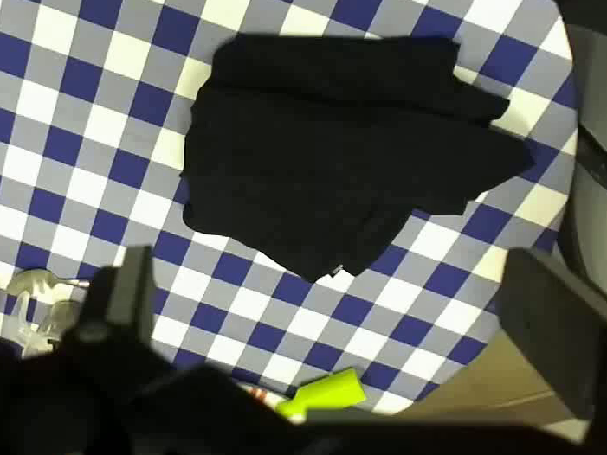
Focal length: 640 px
> Find the table. Give the pixel, then the depth in centimeters.
(31, 102), 69.6 centimeters
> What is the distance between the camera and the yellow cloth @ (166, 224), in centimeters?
No yellow cloth in view
> What's the camera depth reading for the cloth @ (342, 155), in centimeters?
70.0
